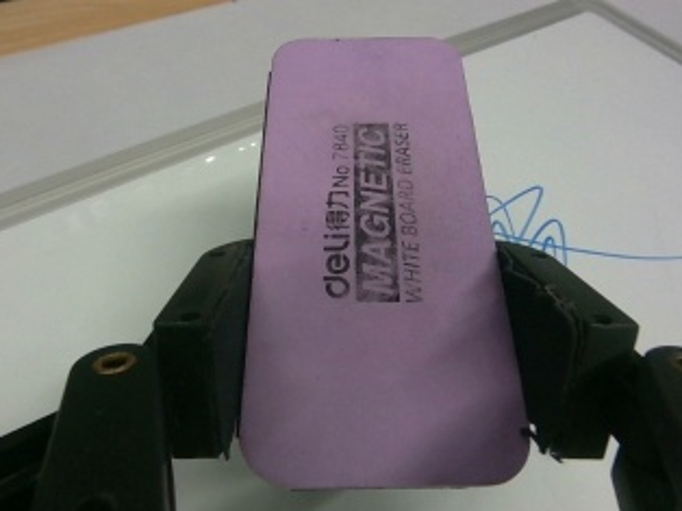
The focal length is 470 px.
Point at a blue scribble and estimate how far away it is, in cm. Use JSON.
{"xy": [539, 233], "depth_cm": 20.2}
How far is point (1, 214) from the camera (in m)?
0.183
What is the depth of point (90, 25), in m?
0.289
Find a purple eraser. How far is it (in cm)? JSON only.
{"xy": [383, 396], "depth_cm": 8.1}
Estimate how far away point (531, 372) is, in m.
0.079
